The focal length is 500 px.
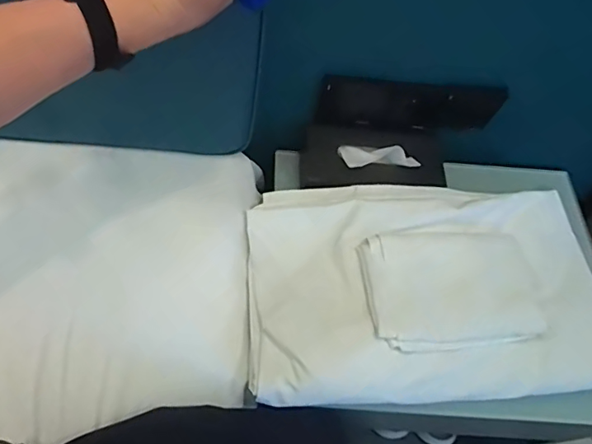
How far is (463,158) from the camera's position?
0.83m

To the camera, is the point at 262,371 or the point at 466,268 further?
the point at 466,268

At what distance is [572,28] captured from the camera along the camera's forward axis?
2.066 ft

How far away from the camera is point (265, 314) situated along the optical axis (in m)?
0.63

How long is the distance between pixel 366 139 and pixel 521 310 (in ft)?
1.03

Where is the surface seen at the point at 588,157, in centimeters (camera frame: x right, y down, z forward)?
(45.8, -10.4, 84.0)

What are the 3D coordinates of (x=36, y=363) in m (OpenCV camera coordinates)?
(-0.311, 0.170, 0.577)

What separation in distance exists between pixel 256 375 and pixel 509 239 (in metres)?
0.39

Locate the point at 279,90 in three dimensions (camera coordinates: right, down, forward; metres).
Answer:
(-0.024, -0.181, 0.678)

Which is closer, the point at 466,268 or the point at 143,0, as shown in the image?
the point at 143,0

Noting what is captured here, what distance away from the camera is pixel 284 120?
73.4 cm

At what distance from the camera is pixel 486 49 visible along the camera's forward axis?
657 mm

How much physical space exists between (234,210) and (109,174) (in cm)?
18.5

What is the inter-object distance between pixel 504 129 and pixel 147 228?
1.787 ft

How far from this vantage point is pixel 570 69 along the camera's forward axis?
2.241 feet

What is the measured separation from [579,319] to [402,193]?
267 millimetres

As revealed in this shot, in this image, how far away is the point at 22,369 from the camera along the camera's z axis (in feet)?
1.87

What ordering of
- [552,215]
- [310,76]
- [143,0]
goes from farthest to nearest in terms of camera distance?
[552,215], [310,76], [143,0]

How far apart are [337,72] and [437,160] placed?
9.15 inches

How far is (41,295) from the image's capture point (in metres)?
0.60

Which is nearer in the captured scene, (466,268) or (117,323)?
(117,323)

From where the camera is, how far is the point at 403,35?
24.79 inches

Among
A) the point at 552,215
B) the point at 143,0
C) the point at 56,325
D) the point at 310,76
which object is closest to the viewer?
the point at 143,0
